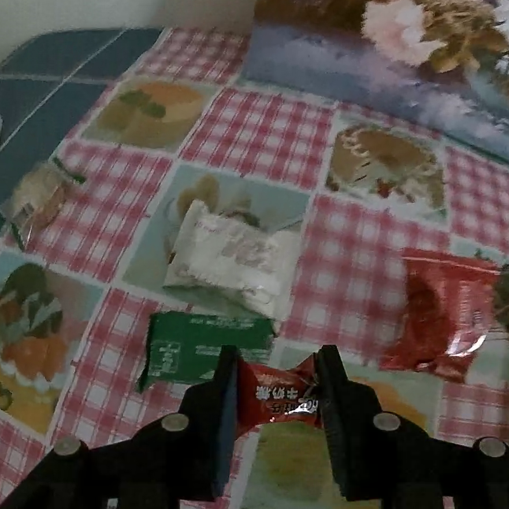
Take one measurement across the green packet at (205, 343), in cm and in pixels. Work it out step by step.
Real size ≈ 7.6 cm
Edges: (146, 352), (273, 334)
Apparent size = √((273 - 146)² + (352 - 334)²) = 128 px
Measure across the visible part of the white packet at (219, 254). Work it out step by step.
Real size ≈ 8.5 cm
Edges: (176, 240), (291, 277)
Apparent size = √((291 - 176)² + (277 - 240)²) = 121 px
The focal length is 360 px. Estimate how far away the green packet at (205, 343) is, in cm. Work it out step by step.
Depth = focal length × real size / apparent size = 360 × 7.6 / 128 = 21.4 cm
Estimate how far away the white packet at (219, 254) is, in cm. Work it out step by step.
Depth = focal length × real size / apparent size = 360 × 8.5 / 121 = 25.3 cm
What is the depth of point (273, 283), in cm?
23.8
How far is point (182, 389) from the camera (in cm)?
20.7
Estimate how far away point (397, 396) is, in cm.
21.5
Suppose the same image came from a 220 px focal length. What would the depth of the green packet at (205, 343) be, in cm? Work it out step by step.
Depth = focal length × real size / apparent size = 220 × 7.6 / 128 = 13.1 cm
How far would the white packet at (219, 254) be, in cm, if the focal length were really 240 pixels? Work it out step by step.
Depth = focal length × real size / apparent size = 240 × 8.5 / 121 = 16.9 cm
